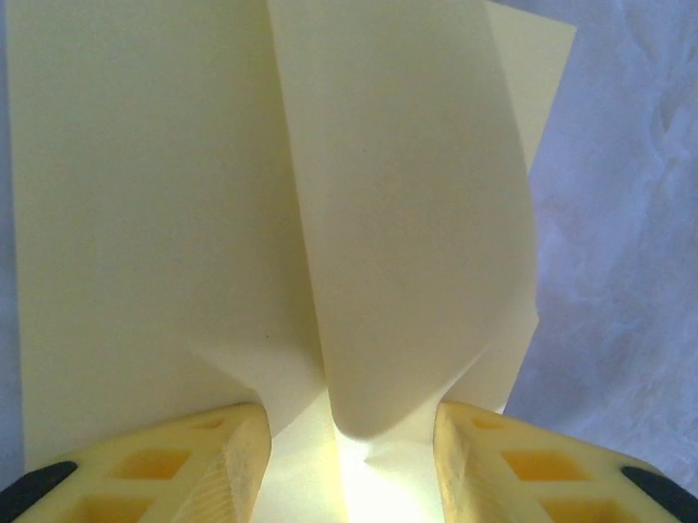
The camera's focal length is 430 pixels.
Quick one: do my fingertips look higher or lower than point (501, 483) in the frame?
higher
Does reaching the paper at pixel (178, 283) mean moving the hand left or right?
left
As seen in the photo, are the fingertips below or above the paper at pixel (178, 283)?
below
